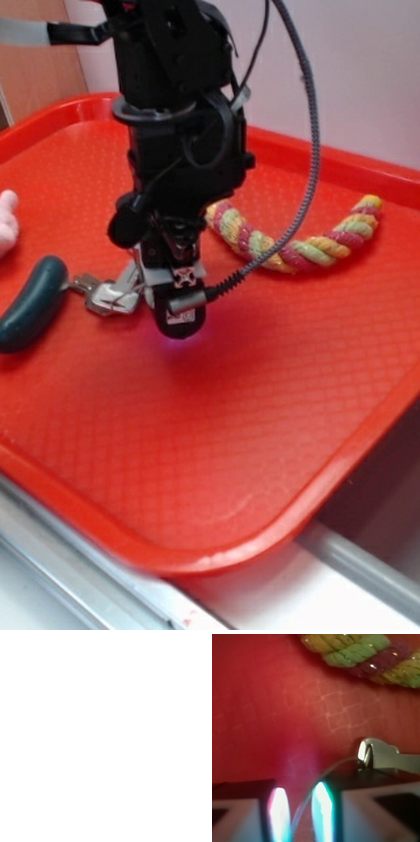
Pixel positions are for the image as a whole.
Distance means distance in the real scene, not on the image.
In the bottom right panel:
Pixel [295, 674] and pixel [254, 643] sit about 0.025 meters from each other.
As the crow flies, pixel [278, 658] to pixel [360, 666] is 0.037 meters.
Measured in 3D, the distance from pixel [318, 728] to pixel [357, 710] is 0.020 meters.
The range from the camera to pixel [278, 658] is 0.065 meters.
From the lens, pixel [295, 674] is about 0.066 meters away.
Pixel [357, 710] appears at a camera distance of 0.070 meters.
